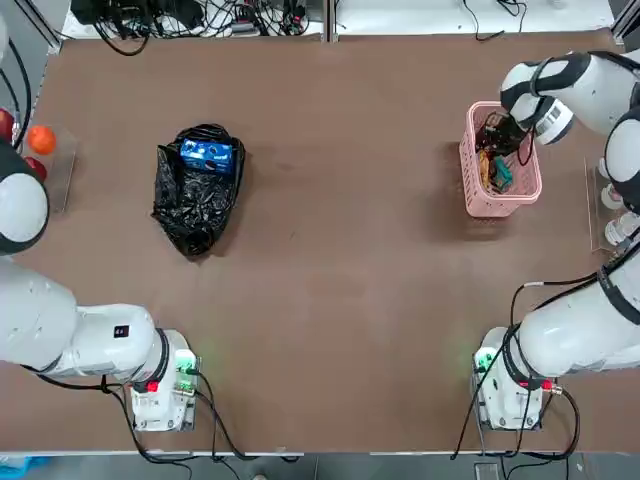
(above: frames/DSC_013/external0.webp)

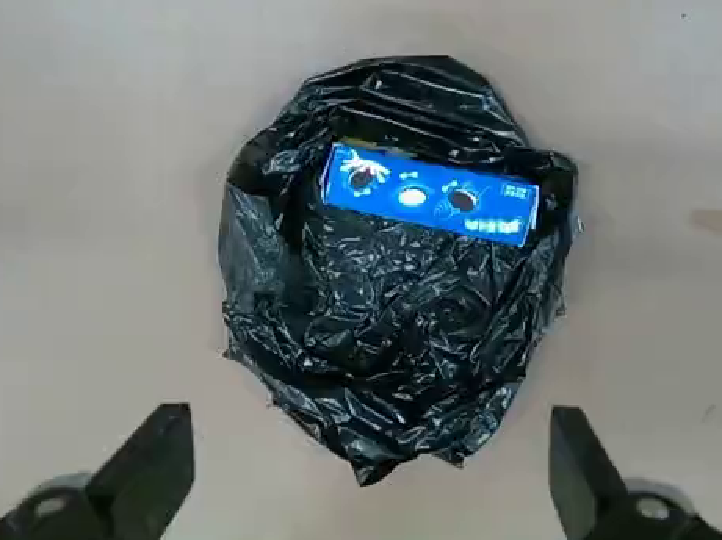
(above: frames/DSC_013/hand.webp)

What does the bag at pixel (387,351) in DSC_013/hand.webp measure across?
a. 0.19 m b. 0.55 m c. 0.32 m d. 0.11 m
c
